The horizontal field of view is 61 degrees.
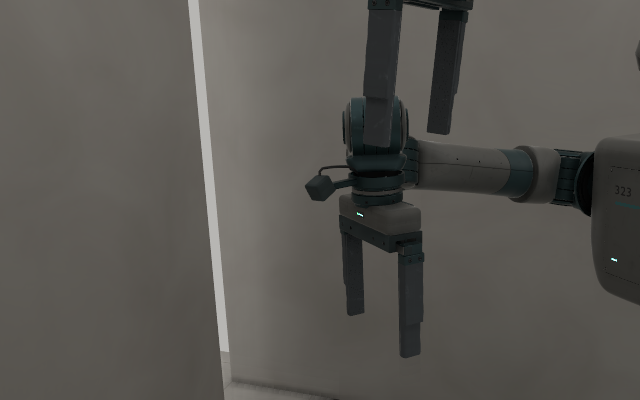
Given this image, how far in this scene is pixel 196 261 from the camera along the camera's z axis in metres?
1.97

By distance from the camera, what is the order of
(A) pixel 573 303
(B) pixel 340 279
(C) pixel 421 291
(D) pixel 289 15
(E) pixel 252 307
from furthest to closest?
(E) pixel 252 307, (B) pixel 340 279, (D) pixel 289 15, (A) pixel 573 303, (C) pixel 421 291

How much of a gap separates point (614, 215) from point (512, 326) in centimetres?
111.8

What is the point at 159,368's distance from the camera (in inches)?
70.36

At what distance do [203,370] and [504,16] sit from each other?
64.36 inches

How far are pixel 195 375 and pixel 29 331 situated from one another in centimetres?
78.5

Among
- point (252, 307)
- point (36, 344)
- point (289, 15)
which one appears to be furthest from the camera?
point (252, 307)

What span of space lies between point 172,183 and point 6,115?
0.64 meters

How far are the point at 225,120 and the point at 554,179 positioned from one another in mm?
1474

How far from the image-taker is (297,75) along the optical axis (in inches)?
82.97

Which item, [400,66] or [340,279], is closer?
[400,66]

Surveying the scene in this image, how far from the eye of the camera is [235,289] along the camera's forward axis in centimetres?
242.1

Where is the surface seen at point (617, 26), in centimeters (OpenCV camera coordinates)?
(92.4, -53.9, 170.2)

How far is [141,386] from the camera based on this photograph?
1.71m

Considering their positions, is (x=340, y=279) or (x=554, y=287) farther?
(x=340, y=279)

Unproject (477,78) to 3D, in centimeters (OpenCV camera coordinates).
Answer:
(54.0, -41.7, 187.9)

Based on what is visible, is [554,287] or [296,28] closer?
[554,287]

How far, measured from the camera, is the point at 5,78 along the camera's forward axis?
1.23 metres

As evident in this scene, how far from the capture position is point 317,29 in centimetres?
204.1

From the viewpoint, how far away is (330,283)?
2.25m

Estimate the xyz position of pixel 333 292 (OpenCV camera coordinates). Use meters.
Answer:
(0.055, 0.380, 2.251)

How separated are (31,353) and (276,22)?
1.41 meters

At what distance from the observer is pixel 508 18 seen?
1806 mm
